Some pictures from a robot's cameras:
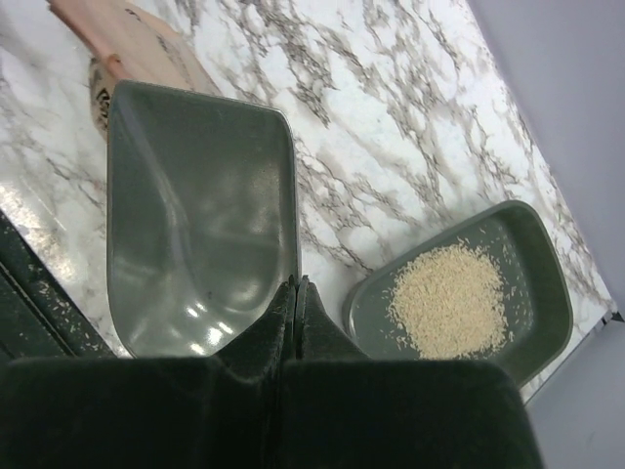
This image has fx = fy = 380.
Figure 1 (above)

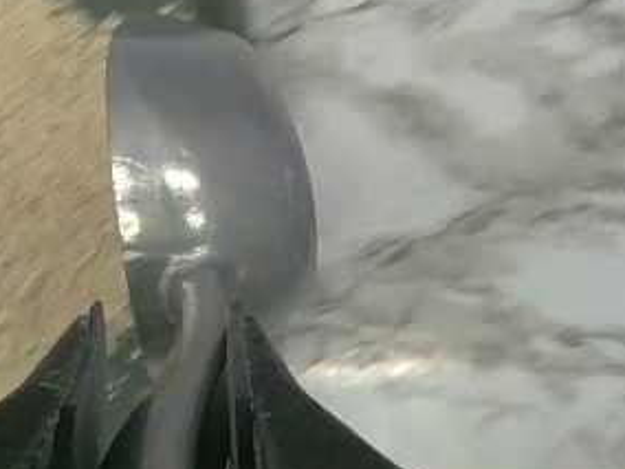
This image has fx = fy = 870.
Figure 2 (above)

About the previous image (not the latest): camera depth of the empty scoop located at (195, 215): 155 mm.
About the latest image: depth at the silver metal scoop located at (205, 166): 167 mm.
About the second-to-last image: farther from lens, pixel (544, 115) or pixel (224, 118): Pixel (544, 115).
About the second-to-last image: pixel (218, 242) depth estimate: 164 mm.
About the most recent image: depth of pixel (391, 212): 417 mm.
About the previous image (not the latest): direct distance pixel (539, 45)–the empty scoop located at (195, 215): 636 mm.
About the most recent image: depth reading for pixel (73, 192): 400 mm.
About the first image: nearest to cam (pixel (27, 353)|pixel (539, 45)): Pixel (27, 353).
